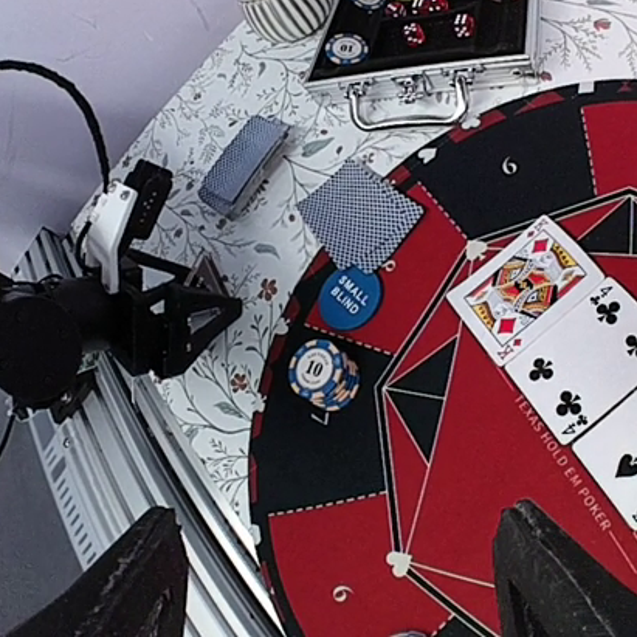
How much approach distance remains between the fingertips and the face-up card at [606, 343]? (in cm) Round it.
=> about 16 cm
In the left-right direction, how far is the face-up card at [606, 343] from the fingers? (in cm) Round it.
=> 15 cm right
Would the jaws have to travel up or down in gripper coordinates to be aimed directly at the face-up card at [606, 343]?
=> down
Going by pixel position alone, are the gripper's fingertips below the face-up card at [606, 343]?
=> yes
